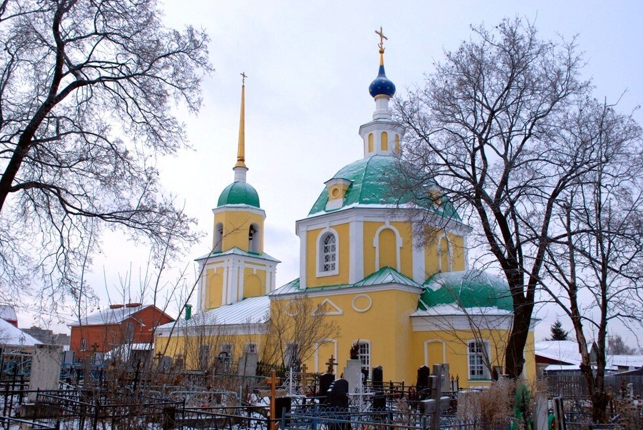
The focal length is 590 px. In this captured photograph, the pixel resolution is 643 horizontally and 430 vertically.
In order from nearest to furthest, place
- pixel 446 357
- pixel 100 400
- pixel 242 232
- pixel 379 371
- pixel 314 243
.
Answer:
pixel 100 400 → pixel 379 371 → pixel 446 357 → pixel 314 243 → pixel 242 232

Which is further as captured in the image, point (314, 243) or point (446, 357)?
point (314, 243)

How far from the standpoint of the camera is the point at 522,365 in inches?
572

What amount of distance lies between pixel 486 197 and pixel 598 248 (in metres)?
2.93

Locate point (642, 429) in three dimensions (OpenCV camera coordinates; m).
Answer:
(5.82, 3.88, 10.70)

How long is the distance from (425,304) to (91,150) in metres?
16.7

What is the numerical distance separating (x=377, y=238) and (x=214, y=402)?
1277 cm

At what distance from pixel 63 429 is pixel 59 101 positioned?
6.71 metres

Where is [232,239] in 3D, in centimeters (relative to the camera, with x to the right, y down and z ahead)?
(-595, 163, 3909)

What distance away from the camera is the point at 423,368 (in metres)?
18.0

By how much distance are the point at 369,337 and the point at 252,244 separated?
57.1ft

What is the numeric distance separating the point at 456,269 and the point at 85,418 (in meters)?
22.9

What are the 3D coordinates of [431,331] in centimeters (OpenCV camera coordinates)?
(460, 485, 2452)

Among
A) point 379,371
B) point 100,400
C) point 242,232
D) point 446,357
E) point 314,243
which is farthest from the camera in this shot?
point 242,232

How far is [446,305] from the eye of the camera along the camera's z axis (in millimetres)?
24732

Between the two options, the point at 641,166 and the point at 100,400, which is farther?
the point at 641,166

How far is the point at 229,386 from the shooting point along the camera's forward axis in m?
18.7

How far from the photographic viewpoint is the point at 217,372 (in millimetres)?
20319

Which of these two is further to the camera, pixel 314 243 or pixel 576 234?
pixel 314 243

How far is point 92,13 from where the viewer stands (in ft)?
41.9

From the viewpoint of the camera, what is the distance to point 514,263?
15120mm

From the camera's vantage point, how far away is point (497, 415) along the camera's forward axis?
9.41 meters

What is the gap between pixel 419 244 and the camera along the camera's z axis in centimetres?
1712
